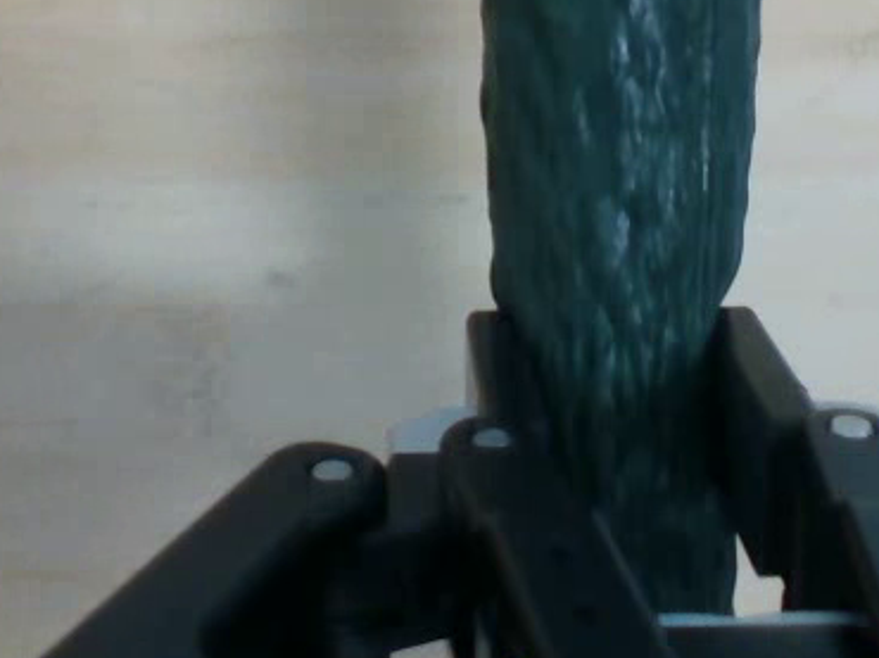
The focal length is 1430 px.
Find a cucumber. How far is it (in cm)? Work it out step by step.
Position in the image: (633, 112)
Opposite edges: (483, 123), (751, 136)
Apparent span = √((751 − 483)² + (136 − 123)²) = 268 px
Actual span ≈ 3.3 cm
Depth = focal length × actual span ÷ apparent span = 1430 × 3.3 ÷ 268 = 17.6 cm
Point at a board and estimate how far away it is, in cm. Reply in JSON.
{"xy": [27, 134], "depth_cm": 27.1}
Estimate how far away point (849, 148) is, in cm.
29.3
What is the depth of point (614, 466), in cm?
17.9
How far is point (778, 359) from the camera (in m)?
0.173
